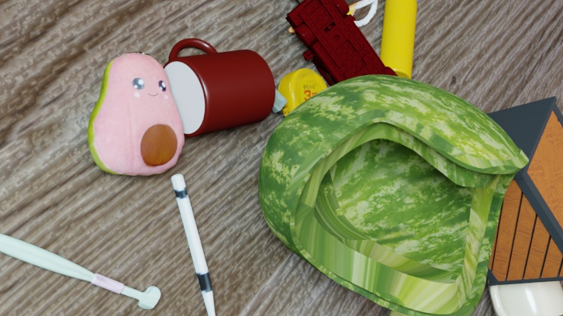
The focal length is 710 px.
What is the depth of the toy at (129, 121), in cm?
62.0
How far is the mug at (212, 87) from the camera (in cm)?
68.0
